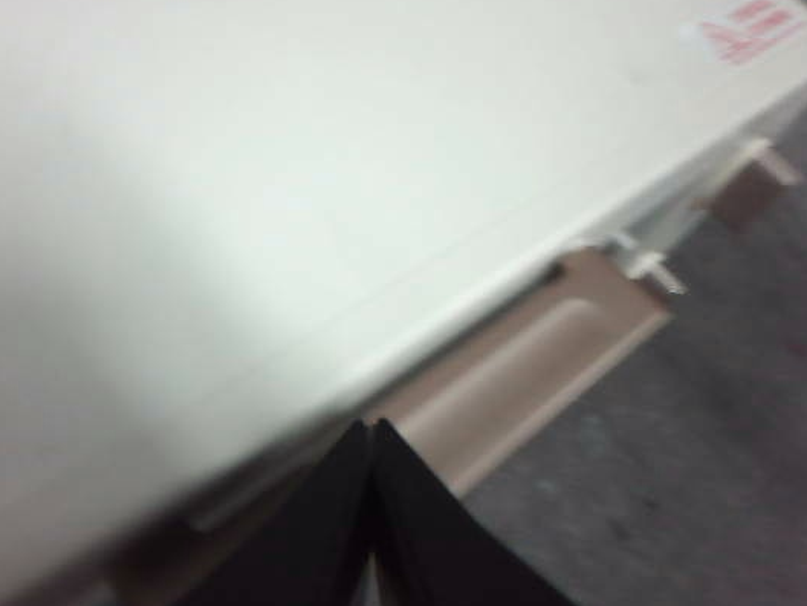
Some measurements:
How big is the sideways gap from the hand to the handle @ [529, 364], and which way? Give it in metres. Close to 0.03 m right.
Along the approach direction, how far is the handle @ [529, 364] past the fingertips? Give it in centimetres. 4 cm ahead.
